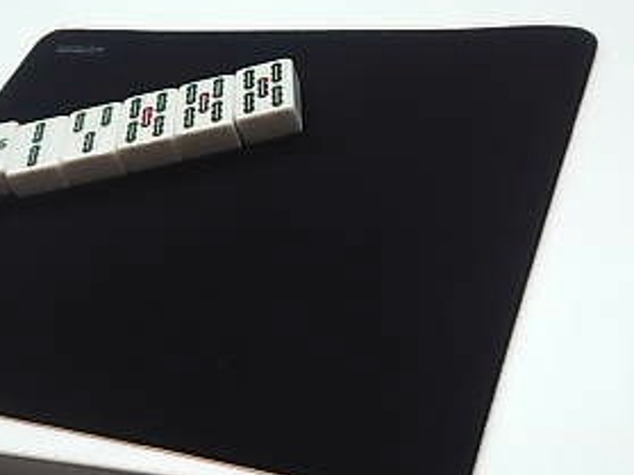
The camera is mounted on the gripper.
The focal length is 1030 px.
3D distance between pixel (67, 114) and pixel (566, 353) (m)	0.35
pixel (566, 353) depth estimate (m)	0.42
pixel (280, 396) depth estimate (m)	0.44
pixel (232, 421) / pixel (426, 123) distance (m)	0.19
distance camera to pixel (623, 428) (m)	0.40
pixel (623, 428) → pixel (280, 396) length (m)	0.14
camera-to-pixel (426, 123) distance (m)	0.54
